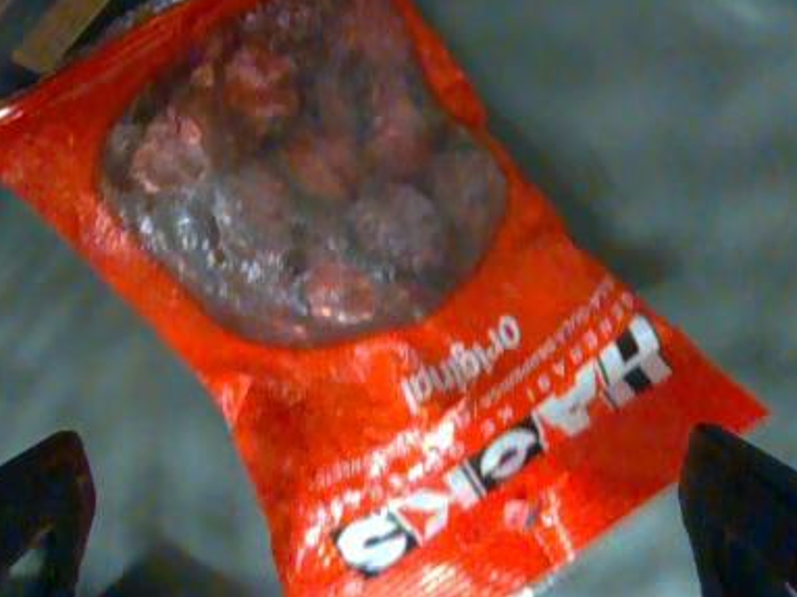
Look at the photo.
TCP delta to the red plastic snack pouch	Left: 3.0 centimeters, up: 1.7 centimeters, forward: 7.6 centimeters
